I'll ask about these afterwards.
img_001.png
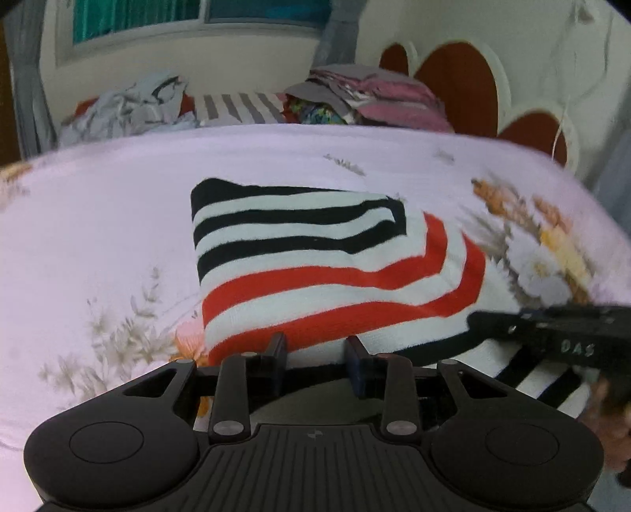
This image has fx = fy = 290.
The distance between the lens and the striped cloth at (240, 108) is 127.7cm.
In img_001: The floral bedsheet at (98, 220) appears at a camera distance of 24.1cm.
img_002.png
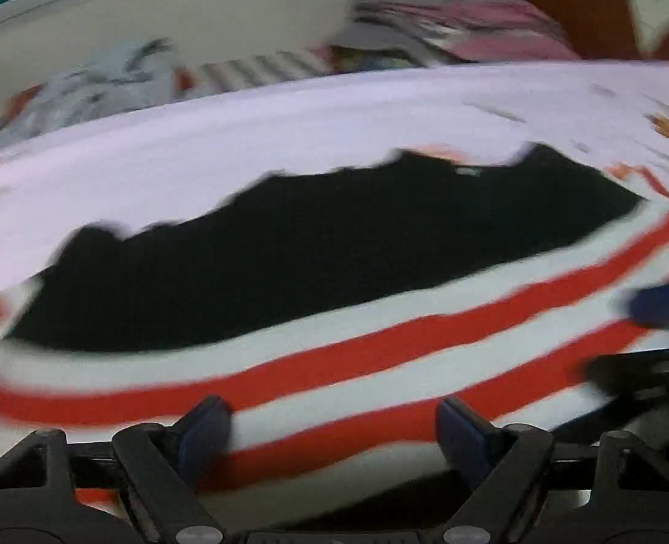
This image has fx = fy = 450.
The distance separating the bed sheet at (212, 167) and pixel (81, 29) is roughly 156.8cm.
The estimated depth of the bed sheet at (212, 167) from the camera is 32.4cm.
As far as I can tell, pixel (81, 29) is 134.1cm from the camera.
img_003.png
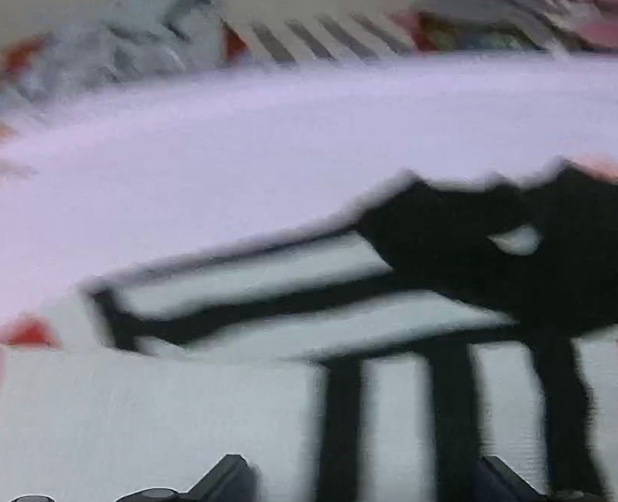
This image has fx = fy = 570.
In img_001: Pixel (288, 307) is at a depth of 16.5cm.
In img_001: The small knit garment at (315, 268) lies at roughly 19.5cm from the camera.
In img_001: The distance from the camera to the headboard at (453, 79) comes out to 111.7cm.
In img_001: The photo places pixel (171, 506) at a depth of 3.4cm.
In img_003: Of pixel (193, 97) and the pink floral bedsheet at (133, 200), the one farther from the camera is pixel (193, 97).
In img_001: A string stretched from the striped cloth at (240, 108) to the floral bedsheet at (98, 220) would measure 129.7cm.
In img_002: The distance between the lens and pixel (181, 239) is 25.2cm.
